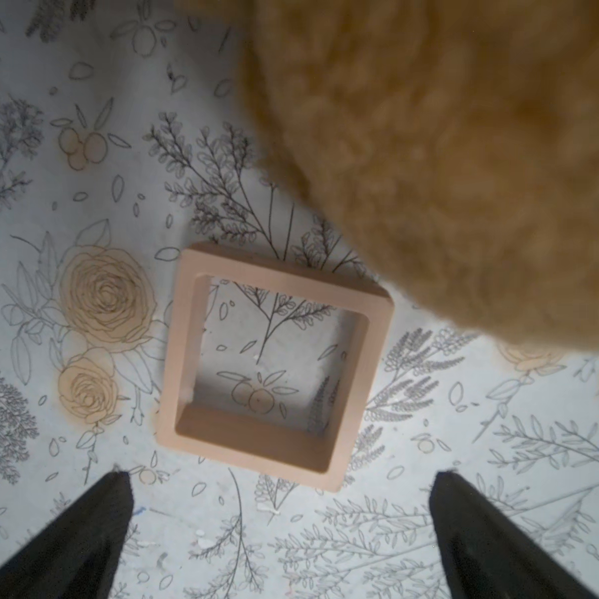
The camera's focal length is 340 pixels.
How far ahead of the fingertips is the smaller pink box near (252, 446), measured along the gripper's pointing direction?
approx. 1.0 in
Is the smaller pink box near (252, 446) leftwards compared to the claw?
yes
